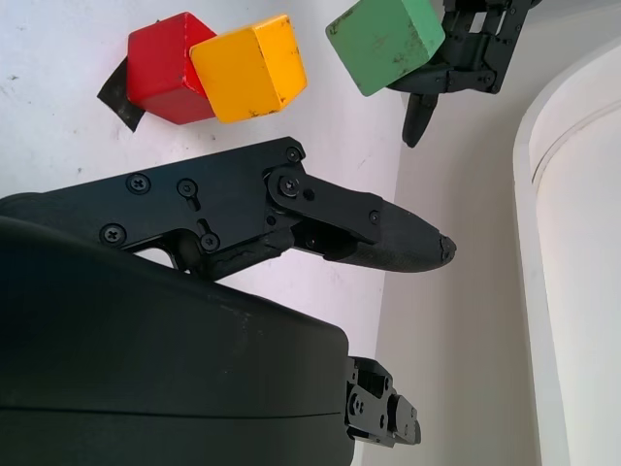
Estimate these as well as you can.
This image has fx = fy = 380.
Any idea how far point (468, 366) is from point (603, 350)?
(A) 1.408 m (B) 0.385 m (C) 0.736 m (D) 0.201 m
(D)
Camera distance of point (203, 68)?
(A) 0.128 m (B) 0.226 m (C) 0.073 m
(B)
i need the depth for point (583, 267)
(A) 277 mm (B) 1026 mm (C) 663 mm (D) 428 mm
(C)
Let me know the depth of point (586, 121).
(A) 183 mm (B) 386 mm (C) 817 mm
(C)
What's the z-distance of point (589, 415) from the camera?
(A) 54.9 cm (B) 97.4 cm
(A)
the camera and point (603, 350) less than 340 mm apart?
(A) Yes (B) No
(B)
